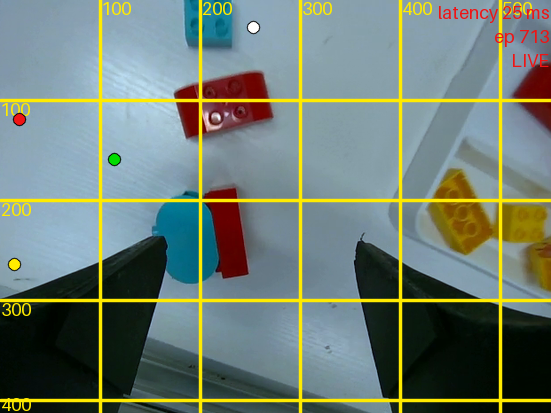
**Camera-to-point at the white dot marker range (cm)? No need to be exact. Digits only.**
25

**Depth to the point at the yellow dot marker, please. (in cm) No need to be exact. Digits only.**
26

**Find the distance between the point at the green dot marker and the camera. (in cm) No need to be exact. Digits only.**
25

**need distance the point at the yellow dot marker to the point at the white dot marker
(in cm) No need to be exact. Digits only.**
25

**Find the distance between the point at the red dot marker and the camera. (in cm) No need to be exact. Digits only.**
24

